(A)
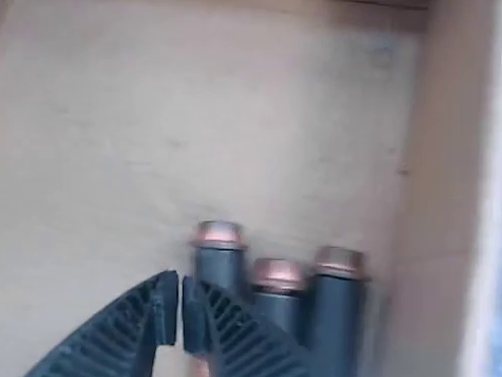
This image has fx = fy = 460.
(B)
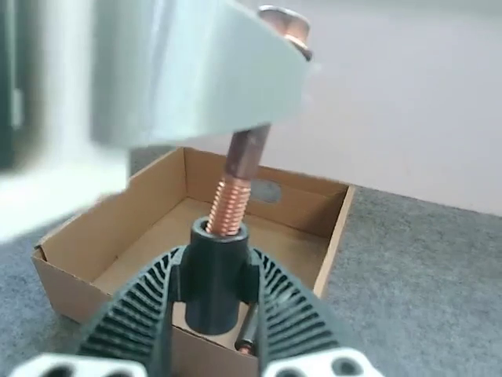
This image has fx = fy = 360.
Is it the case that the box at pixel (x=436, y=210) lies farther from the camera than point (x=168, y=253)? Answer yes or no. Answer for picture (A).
No.
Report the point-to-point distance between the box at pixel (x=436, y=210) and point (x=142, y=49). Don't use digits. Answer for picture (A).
Thirteen centimetres.
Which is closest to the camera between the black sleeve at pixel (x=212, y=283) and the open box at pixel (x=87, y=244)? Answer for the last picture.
The black sleeve.
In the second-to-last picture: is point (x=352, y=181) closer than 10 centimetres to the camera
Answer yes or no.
No.
